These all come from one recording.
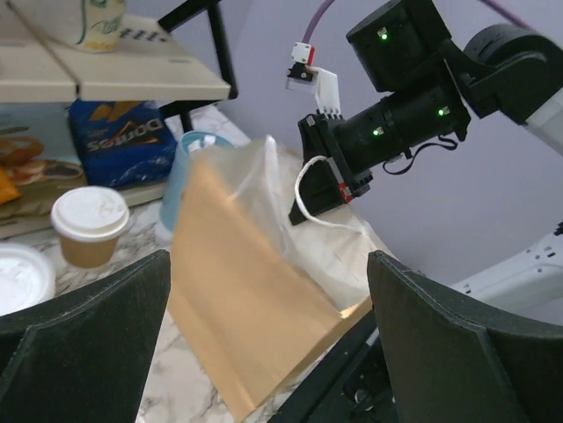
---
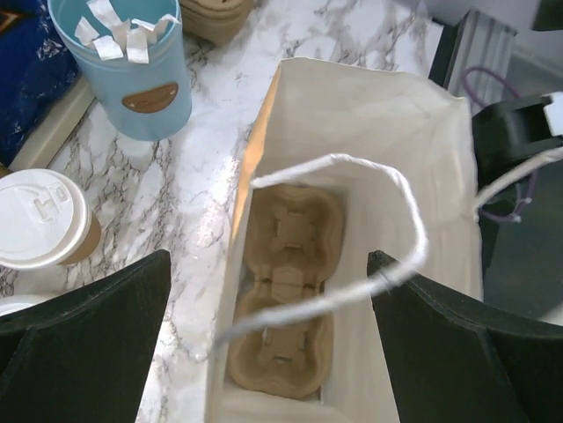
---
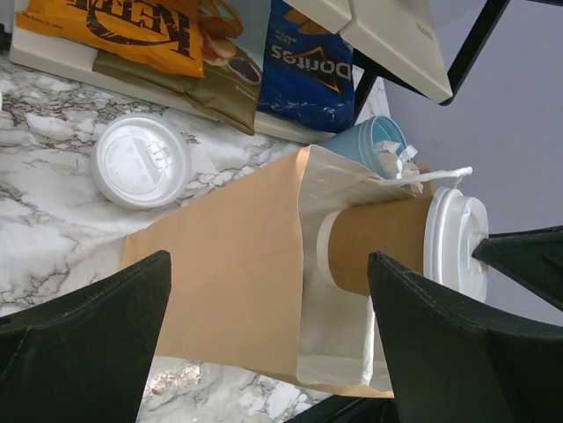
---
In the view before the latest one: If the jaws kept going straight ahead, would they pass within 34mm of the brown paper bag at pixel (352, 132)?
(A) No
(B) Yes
A
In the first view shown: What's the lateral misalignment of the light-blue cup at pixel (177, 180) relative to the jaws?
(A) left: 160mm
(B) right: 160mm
A
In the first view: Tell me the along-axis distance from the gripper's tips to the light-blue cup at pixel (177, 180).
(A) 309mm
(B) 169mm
A
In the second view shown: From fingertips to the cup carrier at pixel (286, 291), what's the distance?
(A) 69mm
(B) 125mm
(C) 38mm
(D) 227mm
D
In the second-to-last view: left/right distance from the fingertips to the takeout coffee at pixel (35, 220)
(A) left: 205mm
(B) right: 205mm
A
